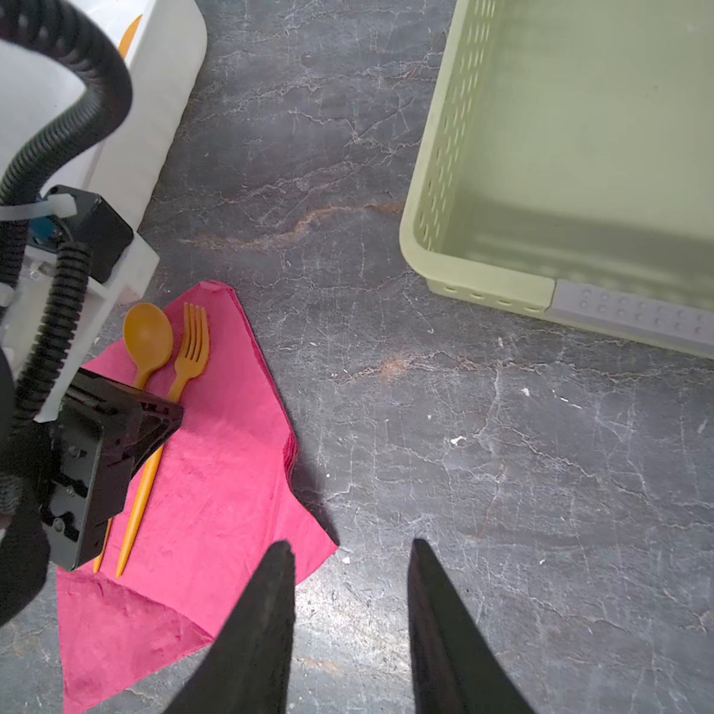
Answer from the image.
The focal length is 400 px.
A puck slides from the pale green basket at <671, 182> horizontally toward the right border of the image. Will it go over the image's central vertical line? -> no
Sweeping your eyes across from the right edge, would the pale green basket at <671, 182> be seen after or before the midpoint? -> before
